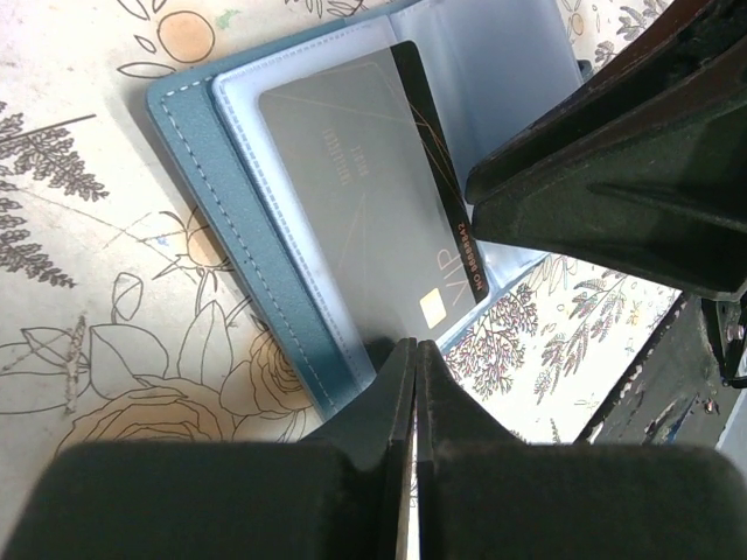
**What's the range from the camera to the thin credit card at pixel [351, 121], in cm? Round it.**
13

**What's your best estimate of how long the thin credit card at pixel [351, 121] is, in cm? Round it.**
8

